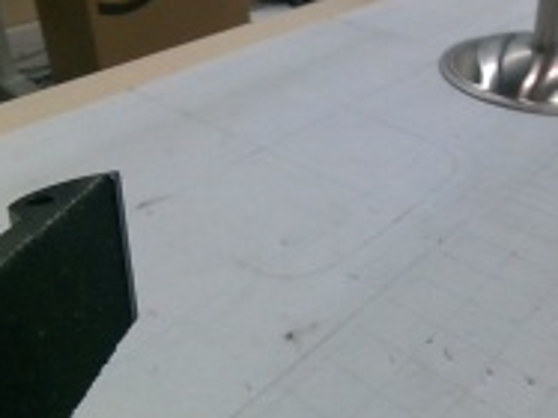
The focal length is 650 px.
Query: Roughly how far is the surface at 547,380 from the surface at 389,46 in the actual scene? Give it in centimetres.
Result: ~34.6 cm
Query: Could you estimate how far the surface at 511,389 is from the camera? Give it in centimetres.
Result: 22.2 cm.
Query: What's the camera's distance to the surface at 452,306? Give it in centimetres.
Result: About 25.9 cm from the camera.
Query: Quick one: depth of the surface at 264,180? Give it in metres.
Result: That's 0.348 m.
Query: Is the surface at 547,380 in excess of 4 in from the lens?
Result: yes
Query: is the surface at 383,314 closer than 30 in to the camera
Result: yes
